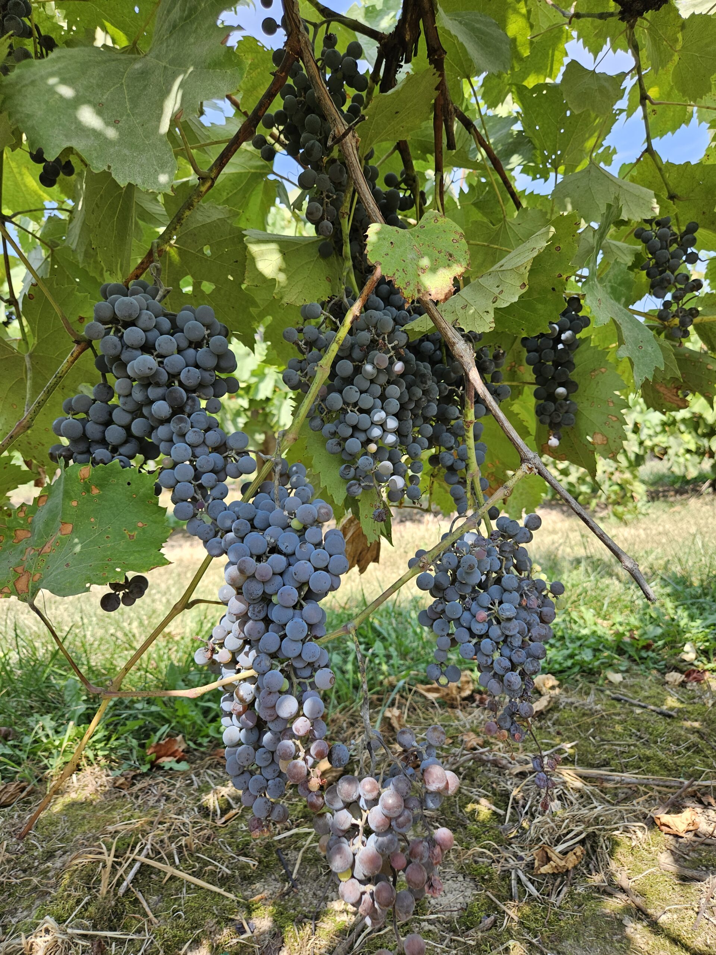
Width across the grape stem at <316, 384>, please.
0.006m
Would the yellowing leaf at <420, 256> go between two walls 0.1m apart?
A) Yes
B) No
A)
I want the one farther from the camera, the yellowing leaf at <420, 256> or the green grape leaf at <621, 315>.
A) the green grape leaf
B) the yellowing leaf
A)
which is nearer, the hanging grape bunch at <278, 643> or the leaf with holes at <592, 412>
A) the hanging grape bunch
B) the leaf with holes
A)
Can you measure the hanging grape bunch at <278, 643> to the vine branch at <429, 556>?
A) 0.193m
B) 0.090m
B)
How wide do my fingers need to spread to hold the vine branch at <429, 556>?
0.005m
How far off is the vine branch at <429, 556> from whoever took this picture?
A) 0.788m
B) 0.402m
C) 0.104m
D) 0.205m
B)
